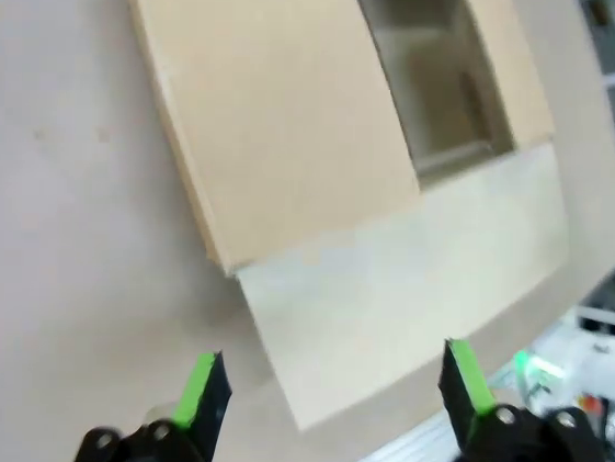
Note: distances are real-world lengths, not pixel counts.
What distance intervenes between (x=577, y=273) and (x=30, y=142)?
0.746 metres

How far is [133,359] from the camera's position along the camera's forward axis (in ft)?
1.033

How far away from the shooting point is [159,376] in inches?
12.77

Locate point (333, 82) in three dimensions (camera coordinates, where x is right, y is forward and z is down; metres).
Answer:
(0.015, 0.218, -0.085)

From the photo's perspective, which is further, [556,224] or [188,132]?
[556,224]

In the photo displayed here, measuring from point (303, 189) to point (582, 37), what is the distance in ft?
2.334

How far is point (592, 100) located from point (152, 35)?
71.9cm

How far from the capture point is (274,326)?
0.855ft

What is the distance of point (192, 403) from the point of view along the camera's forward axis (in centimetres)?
10.9

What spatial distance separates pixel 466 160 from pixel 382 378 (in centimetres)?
24.4

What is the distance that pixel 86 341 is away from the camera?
11.75 inches

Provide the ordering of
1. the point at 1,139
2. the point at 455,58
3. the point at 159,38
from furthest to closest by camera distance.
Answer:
the point at 455,58, the point at 1,139, the point at 159,38

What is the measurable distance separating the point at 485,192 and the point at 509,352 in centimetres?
29.3

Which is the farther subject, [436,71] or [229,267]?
[436,71]

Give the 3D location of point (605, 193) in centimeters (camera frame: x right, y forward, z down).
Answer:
(54.5, 58.2, -7.0)

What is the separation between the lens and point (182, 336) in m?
0.331

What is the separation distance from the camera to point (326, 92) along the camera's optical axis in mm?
219

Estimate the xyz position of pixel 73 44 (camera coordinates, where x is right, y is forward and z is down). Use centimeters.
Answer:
(-20.3, 27.9, -16.4)

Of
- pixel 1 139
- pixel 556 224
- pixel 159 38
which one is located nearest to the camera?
pixel 159 38

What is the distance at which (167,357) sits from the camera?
0.327 m

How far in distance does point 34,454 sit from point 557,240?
1.906ft

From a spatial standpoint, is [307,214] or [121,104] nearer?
[307,214]

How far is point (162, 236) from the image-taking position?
321 millimetres
